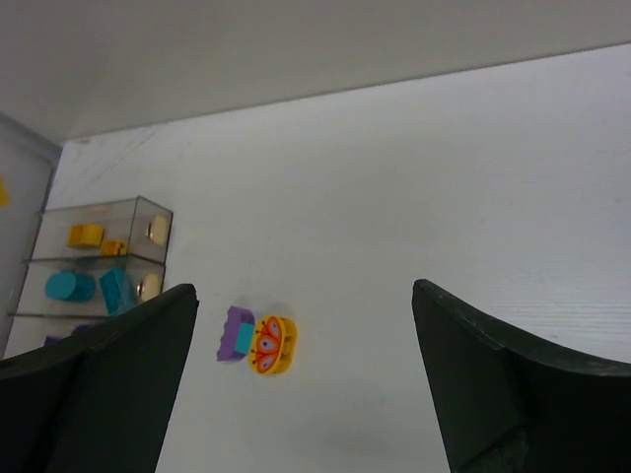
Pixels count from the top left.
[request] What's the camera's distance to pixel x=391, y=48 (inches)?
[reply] About 17.0 in
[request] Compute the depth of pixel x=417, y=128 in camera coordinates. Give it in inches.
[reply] About 17.9 in
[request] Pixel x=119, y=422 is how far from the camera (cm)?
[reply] About 9.1 cm
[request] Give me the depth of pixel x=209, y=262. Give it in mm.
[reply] About 514 mm
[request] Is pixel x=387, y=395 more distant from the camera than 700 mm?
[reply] No
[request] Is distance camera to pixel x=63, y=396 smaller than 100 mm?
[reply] Yes
